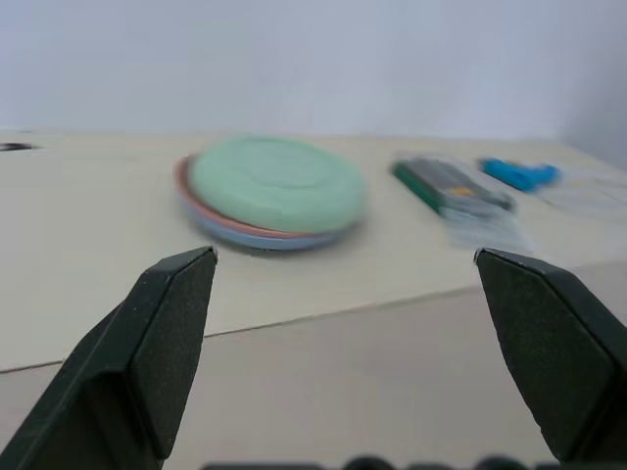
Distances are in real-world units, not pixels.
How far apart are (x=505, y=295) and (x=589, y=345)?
2.6 cm

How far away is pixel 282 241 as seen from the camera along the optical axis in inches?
13.42

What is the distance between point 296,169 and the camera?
0.399m

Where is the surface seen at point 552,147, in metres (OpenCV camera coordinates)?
(0.517, -0.193, 0.826)

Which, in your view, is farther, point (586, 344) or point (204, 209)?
point (204, 209)

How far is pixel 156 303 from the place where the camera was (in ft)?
0.224

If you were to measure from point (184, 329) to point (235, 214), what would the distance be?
26.7 cm

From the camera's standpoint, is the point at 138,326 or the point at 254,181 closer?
the point at 138,326

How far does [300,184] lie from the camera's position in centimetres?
37.7

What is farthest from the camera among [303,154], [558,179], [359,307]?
[558,179]

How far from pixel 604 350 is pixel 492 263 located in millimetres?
38

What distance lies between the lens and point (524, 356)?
0.081m

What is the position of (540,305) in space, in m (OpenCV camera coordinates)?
(0.045, 0.014, 0.076)

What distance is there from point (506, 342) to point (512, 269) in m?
0.017

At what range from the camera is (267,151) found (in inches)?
16.26

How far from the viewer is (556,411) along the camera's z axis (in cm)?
7.1

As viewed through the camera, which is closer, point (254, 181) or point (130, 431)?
point (130, 431)

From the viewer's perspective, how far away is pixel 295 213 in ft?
1.140

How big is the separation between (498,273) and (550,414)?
1.26 inches

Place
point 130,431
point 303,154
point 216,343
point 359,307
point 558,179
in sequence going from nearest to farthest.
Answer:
1. point 130,431
2. point 216,343
3. point 359,307
4. point 303,154
5. point 558,179

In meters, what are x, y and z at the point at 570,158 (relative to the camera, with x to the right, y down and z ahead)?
(0.559, -0.170, 0.828)

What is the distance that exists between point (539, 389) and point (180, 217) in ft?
1.178

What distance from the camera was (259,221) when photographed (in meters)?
0.338
